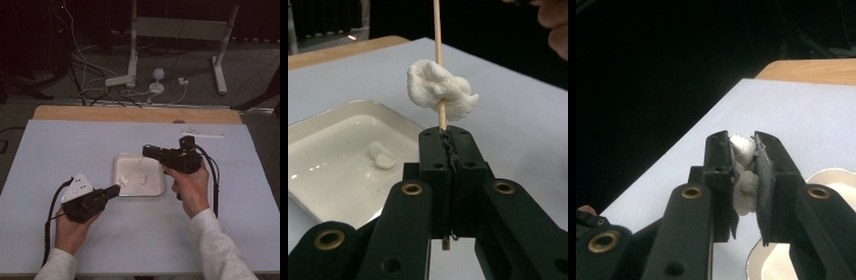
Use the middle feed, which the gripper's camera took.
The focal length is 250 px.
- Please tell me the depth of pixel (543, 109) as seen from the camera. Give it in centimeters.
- The camera is 42.0 centimeters from pixel (543, 109).
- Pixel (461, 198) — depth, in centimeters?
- 8.2 centimeters.
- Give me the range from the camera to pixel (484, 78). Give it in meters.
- Pixel (484, 78) sits about 0.478 meters away.
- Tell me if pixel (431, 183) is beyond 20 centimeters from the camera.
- No.
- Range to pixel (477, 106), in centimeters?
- Depth: 38.8 centimeters.
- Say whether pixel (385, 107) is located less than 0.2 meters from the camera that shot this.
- No.
